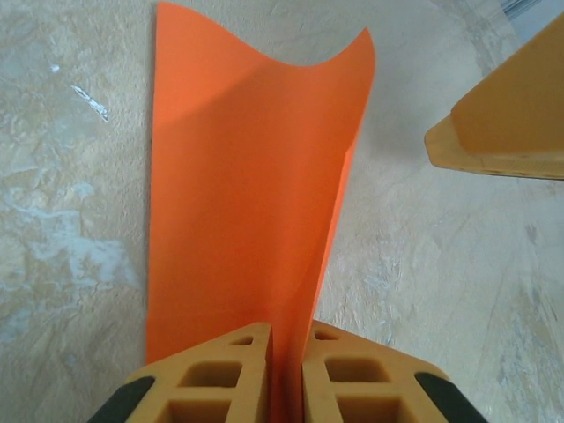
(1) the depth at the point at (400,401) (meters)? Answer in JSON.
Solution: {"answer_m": 0.058}
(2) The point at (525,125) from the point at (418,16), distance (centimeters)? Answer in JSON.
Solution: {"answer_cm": 22.9}
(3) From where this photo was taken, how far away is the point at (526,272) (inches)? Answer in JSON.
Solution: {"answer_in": 9.5}
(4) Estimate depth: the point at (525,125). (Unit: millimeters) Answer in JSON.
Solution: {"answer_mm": 83}
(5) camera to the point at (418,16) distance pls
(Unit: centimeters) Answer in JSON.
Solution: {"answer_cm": 26.4}
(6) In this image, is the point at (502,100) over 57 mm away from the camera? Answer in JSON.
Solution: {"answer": true}
